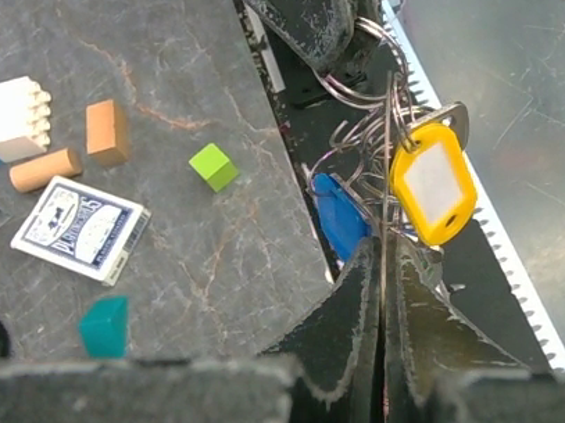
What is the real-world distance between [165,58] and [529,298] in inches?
15.43

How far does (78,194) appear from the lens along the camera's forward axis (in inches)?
20.55

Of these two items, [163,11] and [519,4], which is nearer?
[519,4]

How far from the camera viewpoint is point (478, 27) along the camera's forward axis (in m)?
0.510

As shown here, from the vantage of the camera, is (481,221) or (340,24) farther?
(481,221)

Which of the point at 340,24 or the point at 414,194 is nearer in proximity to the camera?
the point at 340,24

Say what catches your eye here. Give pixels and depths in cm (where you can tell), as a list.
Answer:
- keyring (349, 95)
- keys (432, 185): 14.8 cm

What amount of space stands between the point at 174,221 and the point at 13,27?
300 millimetres

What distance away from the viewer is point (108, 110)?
542 mm

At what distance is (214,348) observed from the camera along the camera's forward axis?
46.1 cm

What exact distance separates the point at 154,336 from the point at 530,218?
297mm

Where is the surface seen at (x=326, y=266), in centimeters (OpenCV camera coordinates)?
(3.5, 4.2, 46.2)

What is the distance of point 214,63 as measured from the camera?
0.568 m

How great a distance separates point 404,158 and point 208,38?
47.6 cm

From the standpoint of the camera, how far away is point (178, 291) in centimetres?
48.7

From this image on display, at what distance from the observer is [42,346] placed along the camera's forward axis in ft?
1.634

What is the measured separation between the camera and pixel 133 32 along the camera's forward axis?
607 millimetres

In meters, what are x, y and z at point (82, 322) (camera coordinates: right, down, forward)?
(-0.143, 0.080, 0.477)
